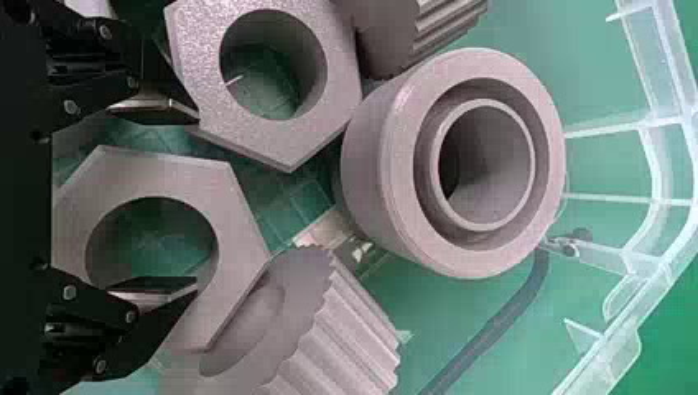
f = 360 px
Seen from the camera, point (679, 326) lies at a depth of 37.3 centimeters.
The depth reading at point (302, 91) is 24.5 centimeters.
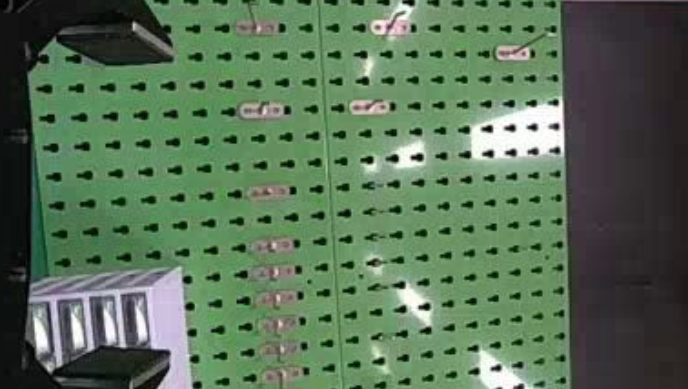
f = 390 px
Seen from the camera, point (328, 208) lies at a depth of 74.7 centimeters.
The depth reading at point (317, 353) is 75.1 centimeters.
